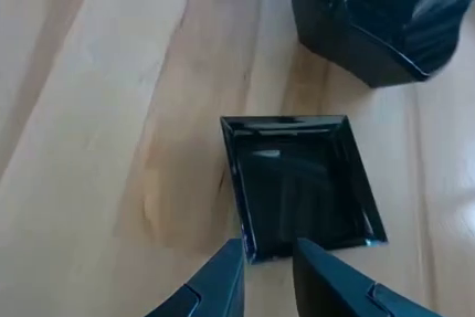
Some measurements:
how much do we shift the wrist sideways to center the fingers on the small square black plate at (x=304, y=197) Right 0.015 m
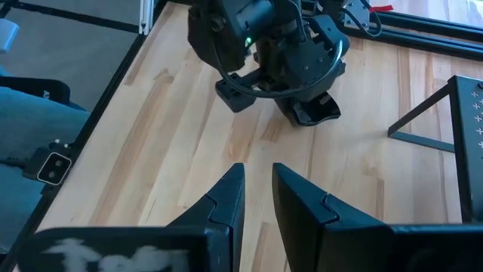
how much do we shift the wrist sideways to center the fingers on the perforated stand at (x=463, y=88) Right 0.248 m
